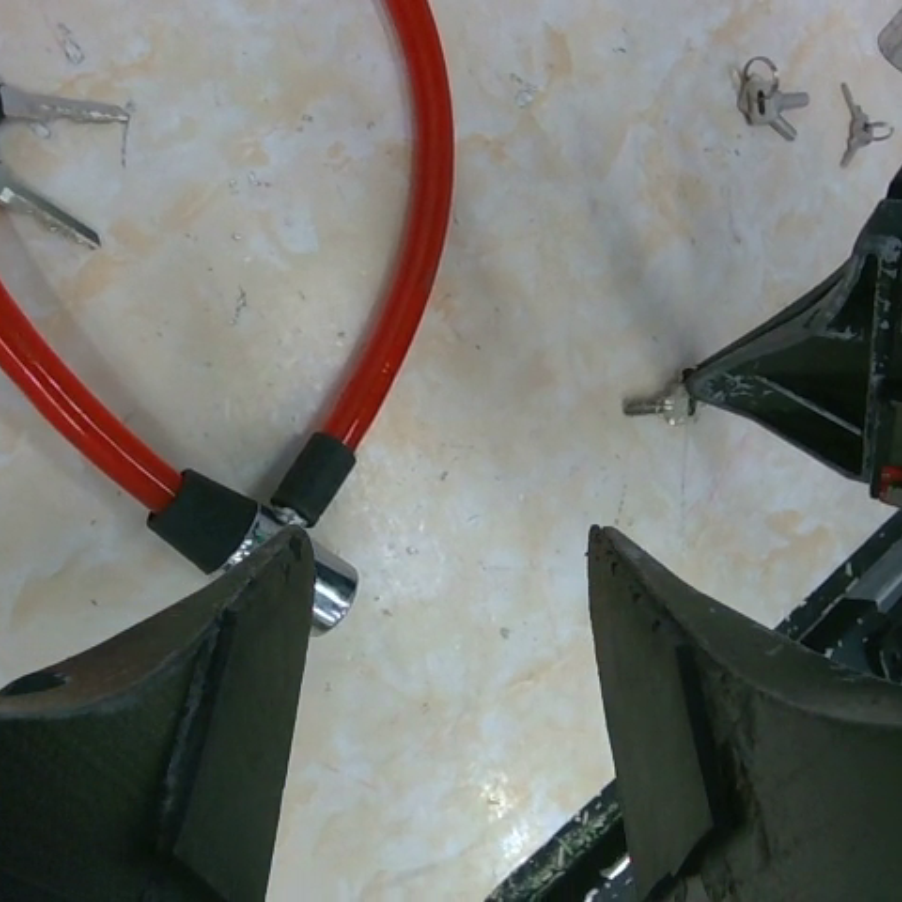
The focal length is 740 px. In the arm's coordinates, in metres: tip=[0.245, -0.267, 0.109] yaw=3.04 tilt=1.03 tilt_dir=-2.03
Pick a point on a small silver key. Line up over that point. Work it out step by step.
Small silver key: pixel (865, 132)
Where the gripper would land: (302, 528)
Error right in the picture ≈ 0.306 m
Error up in the picture ≈ 0.203 m
Picture right, in the arm's axes = (cos(yaw), sin(yaw)) = (cos(3.04), sin(3.04)) = (-0.995, 0.101)
Picture up, in the arm's axes = (-sin(yaw), cos(yaw)) = (-0.101, -0.995)
Move = error right × picture right + error up × picture up = 0.306 × (-0.995, 0.101) + 0.203 × (-0.101, -0.995) = (-0.325, -0.171) m
Target = tip + move = (0.245, -0.267) + (-0.325, -0.171) = (-0.080, -0.438) m
Distance to move = √((-0.325)² + (-0.171)²) = 0.367 m
Lined up to begin with (within 0.02 m)? 0.367 ≥ 0.02, so no
